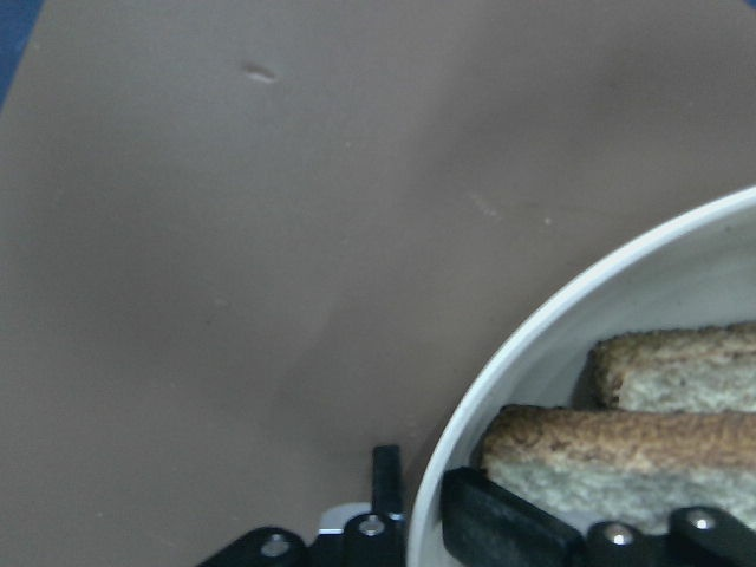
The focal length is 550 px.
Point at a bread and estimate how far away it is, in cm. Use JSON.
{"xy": [702, 369], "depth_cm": 14.3}
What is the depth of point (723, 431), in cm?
13.8
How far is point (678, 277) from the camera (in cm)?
14.4
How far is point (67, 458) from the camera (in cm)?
14.6
